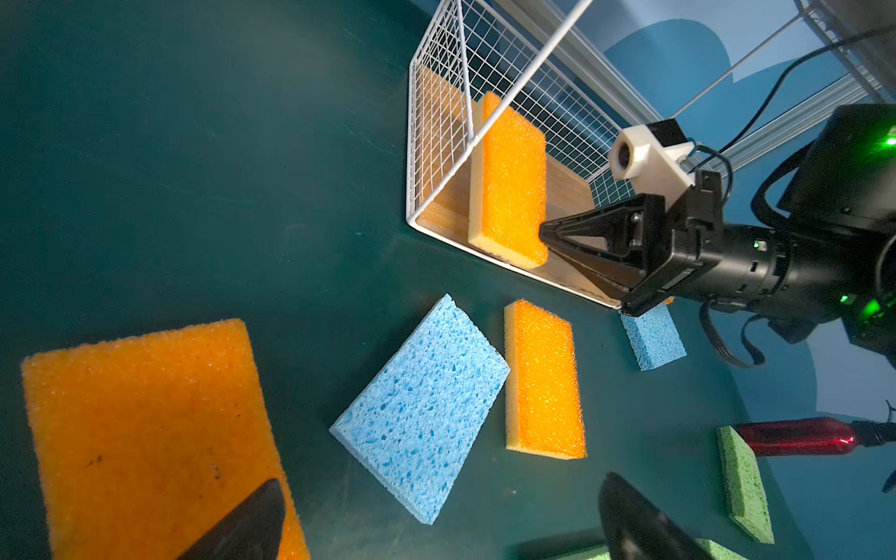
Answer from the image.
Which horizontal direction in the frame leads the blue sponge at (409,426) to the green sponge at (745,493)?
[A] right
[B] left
A
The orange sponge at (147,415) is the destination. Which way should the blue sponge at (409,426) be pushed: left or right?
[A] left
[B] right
A
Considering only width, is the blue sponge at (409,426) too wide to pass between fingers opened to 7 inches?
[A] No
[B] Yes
A
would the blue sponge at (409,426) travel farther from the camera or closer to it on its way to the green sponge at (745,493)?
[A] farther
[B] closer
A
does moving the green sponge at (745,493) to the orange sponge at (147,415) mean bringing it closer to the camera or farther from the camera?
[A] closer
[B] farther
A
